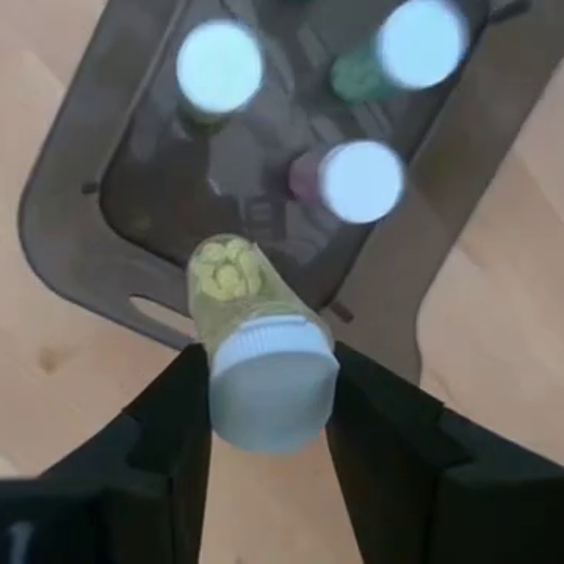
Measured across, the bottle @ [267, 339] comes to 23 millimetres.
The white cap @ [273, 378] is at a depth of 91 millimetres.
